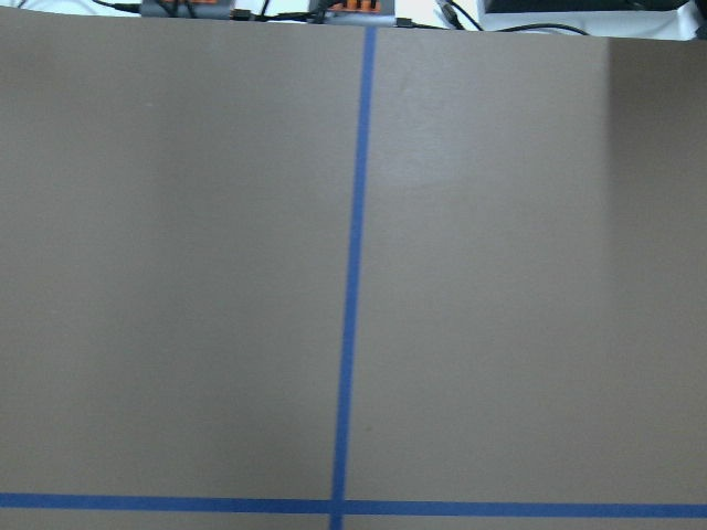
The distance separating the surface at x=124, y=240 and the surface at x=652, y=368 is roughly 17.2 inches.
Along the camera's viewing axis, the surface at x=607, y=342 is 16.2 inches out.
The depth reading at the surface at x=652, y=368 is 16.1 inches.
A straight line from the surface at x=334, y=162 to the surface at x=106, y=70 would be 8.2 inches long.
